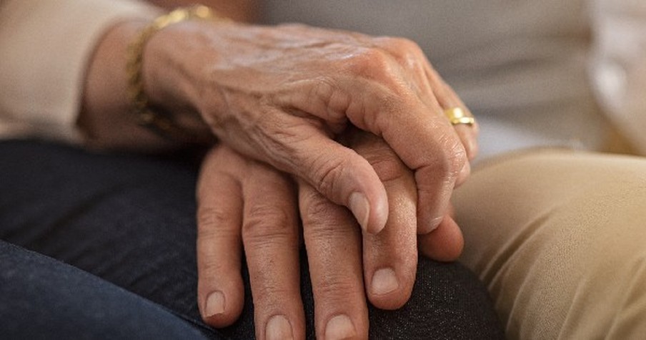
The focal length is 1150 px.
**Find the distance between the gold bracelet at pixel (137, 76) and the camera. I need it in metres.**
The gold bracelet at pixel (137, 76) sits about 0.496 m away.

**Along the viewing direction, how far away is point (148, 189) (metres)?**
Estimated at 0.474 m.

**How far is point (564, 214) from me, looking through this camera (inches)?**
Its depth is about 15.7 in.

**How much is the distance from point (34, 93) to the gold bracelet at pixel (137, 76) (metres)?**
approx 0.061 m

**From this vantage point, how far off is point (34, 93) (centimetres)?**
52.7 cm from the camera.

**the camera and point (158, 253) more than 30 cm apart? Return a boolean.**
True

